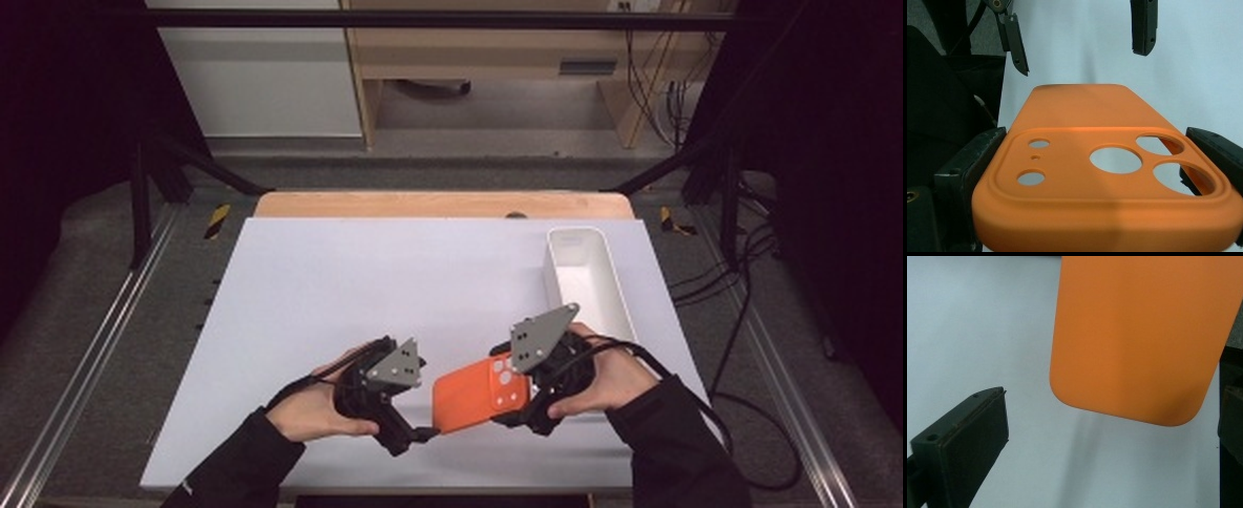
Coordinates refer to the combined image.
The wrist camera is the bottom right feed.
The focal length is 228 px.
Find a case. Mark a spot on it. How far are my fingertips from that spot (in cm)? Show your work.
Where the fingertips would meet: at (1109, 395), depth ≈ 11.2 cm
Case: at (1144, 335), depth ≈ 9.0 cm
Ahead = object depth - fingertip depth = 9.0 - 11.2 = -2.2 cm
Right of the fingertips ≈ 1.2 cm
Down from the fingertips ≈ -2.5 cm
Straight-line distance = sqrt(ahead^2 + right^2 + down^2) = sqrt((-2.2)^2 + 1.2^2 + (-2.5)^2) = 3.5 cm
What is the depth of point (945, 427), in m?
0.07
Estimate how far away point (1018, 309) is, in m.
0.24
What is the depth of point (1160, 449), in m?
0.18
